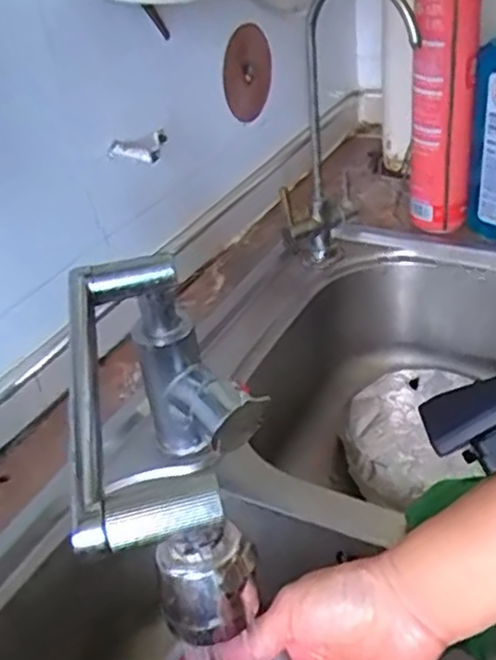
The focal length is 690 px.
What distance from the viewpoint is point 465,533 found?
1.114 feet

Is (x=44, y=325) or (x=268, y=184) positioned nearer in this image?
(x=44, y=325)

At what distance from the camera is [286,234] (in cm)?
72.7

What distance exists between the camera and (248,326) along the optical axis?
669mm

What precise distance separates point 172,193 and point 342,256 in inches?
7.63

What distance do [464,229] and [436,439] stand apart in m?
0.47

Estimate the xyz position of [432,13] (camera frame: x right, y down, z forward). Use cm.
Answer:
(17.1, -29.4, 61.7)

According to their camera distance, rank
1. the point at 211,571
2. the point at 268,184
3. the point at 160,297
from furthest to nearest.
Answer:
the point at 268,184, the point at 160,297, the point at 211,571

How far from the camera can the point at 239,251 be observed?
2.600 feet

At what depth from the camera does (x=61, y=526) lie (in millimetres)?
500

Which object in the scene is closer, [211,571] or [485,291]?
[211,571]

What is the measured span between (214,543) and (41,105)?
1.600 feet

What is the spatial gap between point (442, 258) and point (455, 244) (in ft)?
0.07

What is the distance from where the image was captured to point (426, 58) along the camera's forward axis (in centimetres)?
64.6

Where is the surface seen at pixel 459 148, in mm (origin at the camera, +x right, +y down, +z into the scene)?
(220, -190, 698)

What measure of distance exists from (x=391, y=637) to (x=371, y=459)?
1.014 feet

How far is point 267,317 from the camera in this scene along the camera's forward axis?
68.1 cm

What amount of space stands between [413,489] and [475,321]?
0.22m

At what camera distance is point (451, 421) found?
1.133 ft

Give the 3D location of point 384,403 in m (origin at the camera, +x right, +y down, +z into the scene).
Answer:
(0.142, 0.076, 0.711)

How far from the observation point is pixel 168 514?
0.33m

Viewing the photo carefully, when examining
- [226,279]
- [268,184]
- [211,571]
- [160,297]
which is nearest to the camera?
[211,571]

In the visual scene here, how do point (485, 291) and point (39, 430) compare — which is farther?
point (485, 291)
